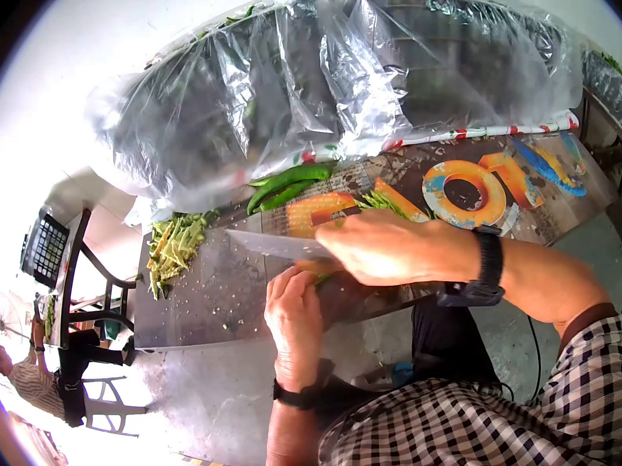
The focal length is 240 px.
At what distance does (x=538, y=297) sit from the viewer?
0.13 metres

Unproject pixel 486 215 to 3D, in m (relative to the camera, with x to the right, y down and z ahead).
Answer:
(0.270, -0.030, 0.296)

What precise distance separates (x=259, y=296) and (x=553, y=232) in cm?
49.8

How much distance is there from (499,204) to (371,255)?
0.28 metres

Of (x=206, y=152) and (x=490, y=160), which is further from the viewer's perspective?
(x=206, y=152)

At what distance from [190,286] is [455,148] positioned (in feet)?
1.80

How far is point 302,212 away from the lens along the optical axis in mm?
386

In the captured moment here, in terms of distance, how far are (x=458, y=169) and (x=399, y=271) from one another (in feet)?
0.94

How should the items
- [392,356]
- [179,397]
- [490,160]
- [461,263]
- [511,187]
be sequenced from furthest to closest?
[179,397] > [392,356] > [490,160] > [511,187] > [461,263]

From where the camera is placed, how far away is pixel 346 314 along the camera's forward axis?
11.53 inches

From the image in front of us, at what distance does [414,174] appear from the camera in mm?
368

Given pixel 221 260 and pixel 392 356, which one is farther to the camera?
pixel 392 356

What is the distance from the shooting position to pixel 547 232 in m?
0.25

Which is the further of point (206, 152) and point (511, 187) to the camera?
point (206, 152)

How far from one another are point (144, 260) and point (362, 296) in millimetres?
488

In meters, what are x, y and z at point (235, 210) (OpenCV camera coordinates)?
(-0.141, -0.043, 0.432)

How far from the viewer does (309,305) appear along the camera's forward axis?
11.13 inches

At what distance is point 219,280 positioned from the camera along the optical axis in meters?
0.36

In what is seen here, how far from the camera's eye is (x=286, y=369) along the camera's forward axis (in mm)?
250

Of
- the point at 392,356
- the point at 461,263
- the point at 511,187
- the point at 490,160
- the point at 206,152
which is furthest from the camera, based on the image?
the point at 392,356

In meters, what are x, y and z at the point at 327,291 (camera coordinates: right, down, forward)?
(0.021, 0.077, 0.309)

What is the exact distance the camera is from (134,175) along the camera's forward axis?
28.4 centimetres

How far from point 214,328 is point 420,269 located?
12.06 inches
